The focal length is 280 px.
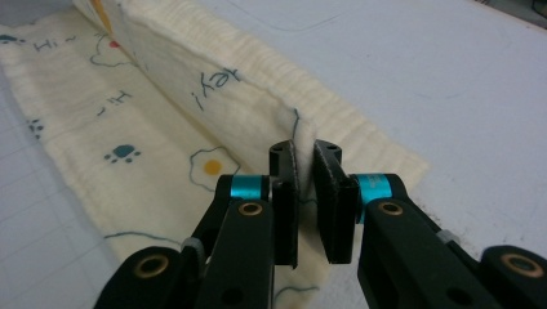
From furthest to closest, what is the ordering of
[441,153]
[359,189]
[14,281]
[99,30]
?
[99,30] → [441,153] → [14,281] → [359,189]

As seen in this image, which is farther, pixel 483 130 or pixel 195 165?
pixel 483 130

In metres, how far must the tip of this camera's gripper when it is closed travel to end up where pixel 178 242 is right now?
0.065

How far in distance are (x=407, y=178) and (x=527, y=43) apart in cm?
23.5

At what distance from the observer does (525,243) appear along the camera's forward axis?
144 mm

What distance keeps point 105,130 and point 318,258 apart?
142 mm

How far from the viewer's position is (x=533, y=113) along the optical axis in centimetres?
20.8

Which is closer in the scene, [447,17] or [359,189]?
[359,189]

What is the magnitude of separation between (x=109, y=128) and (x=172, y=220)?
0.076 m

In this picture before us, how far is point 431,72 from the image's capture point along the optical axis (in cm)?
23.0

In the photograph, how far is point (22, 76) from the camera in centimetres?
18.9

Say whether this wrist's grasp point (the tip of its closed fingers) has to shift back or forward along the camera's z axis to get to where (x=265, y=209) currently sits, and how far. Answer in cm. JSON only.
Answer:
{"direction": "back", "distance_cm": 4.4}

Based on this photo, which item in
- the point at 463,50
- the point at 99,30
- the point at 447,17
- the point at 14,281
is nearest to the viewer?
the point at 14,281

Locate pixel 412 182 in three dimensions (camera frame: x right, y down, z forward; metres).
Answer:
(0.081, 0.016, 0.162)

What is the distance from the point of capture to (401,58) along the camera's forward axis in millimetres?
239

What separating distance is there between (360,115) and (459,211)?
0.082 m

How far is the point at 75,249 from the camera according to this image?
0.125m

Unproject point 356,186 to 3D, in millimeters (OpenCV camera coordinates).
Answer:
(23, 9, 76)

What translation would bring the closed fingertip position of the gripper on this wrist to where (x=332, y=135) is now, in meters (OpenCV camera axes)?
(0.028, -0.018, 0.063)

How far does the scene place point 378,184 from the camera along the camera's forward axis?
80 millimetres

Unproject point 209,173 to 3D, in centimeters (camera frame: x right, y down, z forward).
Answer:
(-3.4, 1.0, 15.1)

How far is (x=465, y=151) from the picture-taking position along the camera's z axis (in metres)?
0.180

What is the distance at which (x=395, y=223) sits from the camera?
63 mm

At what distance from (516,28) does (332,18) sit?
0.196m

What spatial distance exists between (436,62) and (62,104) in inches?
11.24

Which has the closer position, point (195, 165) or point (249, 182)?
point (249, 182)

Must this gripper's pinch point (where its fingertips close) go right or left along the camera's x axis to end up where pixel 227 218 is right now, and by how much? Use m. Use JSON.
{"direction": "left", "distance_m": 0.019}
